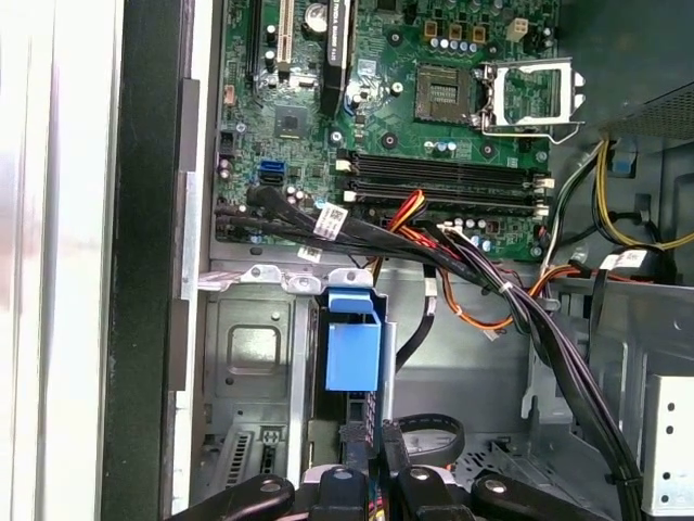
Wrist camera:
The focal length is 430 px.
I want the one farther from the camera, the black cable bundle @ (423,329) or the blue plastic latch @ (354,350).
black cable bundle
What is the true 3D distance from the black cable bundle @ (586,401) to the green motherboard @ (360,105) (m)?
0.232
